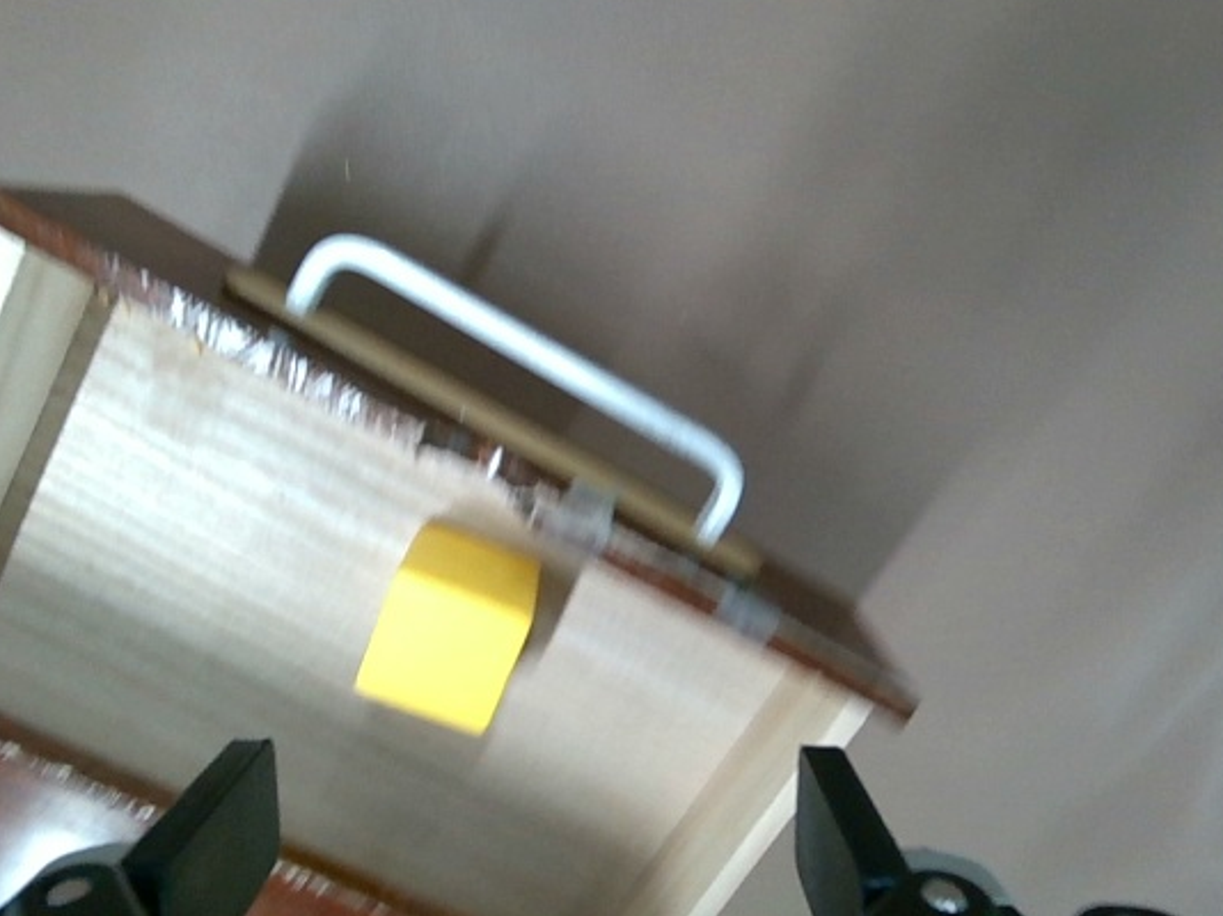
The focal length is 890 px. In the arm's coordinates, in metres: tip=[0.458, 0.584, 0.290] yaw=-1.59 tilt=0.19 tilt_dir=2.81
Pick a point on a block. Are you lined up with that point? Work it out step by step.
Block: at (450, 626)
Where the gripper would land: (584, 535)
Offset right in the image ≈ -0.048 m
Offset up in the image ≈ -0.041 m
Image right, in the arm's axes = (cos(yaw), sin(yaw)) = (cos(-1.59), sin(-1.59)) = (-0.019, -1.000)
Image up, in the arm's axes = (-sin(yaw), cos(yaw)) = (1.000, -0.019)
Move = offset right * image right + offset up * image up = -0.048 * (-0.019, -1.000) + (-0.041) * (1.000, -0.019) = (-0.040, 0.049) m
Target = tip + move = (0.458, 0.584) + (-0.040, 0.049) = (0.418, 0.633) m
Length of the move = sqrt((-0.040)^2 + 0.049^2) = 0.063 m
Lined up (within 0.02 m)? 0.063 >= 0.02, so no
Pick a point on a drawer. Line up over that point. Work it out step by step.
Drawer: at (209, 511)
Where the gripper would land: (584, 535)
Offset right in the image ≈ -0.151 m
Offset up in the image ≈ -0.017 m (measured parallel to the ground, though from here the point appears above the landing spot)
Image right, in the arm's axes = (cos(yaw), sin(yaw)) = (cos(-1.59), sin(-1.59)) = (-0.019, -1.000)
Image up, in the arm's axes = (-sin(yaw), cos(yaw)) = (1.000, -0.019)
Move = offset right * image right + offset up * image up = -0.151 * (-0.019, -1.000) + (-0.017) * (1.000, -0.019) = (-0.014, 0.151) m
Target = tip + move = (0.458, 0.584) + (-0.014, 0.151) = (0.444, 0.735) m
Length of the move = sqrt((-0.014)^2 + 0.151^2) = 0.152 m
Lined up already (within 0.02 m)? 0.152 >= 0.02, so no
